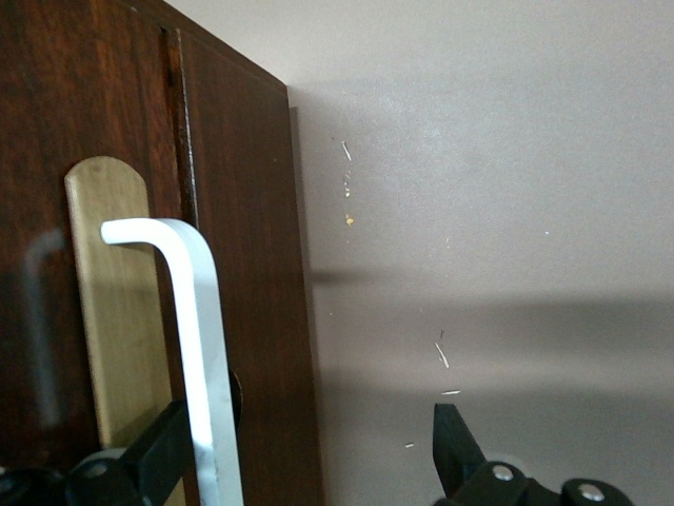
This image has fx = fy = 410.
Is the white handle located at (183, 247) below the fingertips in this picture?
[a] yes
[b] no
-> b
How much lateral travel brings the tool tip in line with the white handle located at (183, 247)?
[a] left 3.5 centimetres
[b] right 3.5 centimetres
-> a
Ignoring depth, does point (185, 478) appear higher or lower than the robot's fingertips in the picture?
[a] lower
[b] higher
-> a
